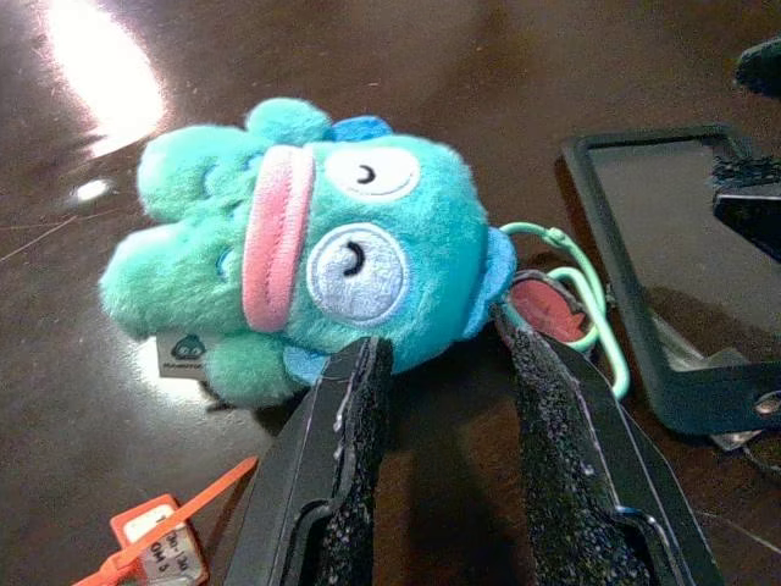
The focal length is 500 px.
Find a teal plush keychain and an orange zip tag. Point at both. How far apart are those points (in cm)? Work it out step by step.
Teal plush keychain: pixel (311, 250), depth ~ 11.1 cm
Orange zip tag: pixel (165, 542), depth ~ 11.4 cm
Gap in the image plane ~ 7.5 cm
Depth gap = 11.4 - 11.1 = 0.3 cm
Straight-line distance = sqrt(gap in the image plane**2 + depth gap**2) = sqrt(7.5**2 + 0.3**2) = 7.5 cm
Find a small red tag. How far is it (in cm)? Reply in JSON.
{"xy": [546, 309], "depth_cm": 14.7}
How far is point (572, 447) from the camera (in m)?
0.07
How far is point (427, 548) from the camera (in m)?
0.12
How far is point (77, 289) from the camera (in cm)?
15.2
